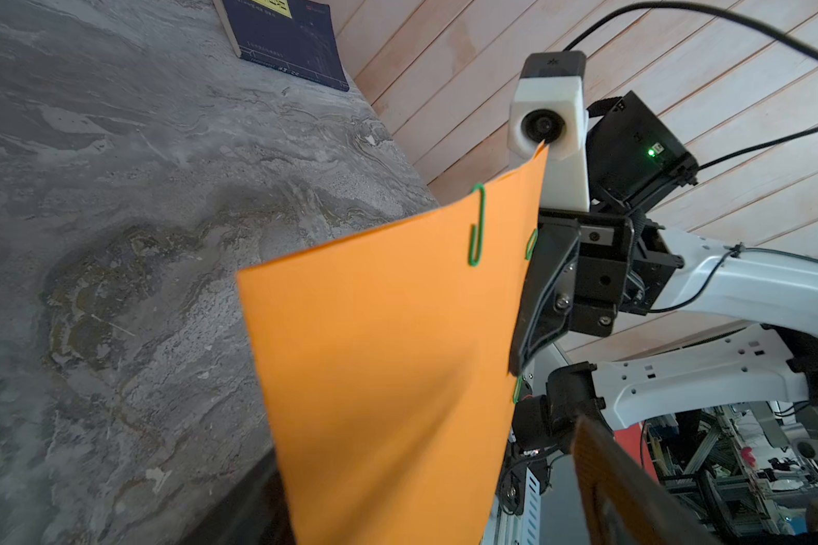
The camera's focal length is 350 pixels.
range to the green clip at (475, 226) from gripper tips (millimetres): 55
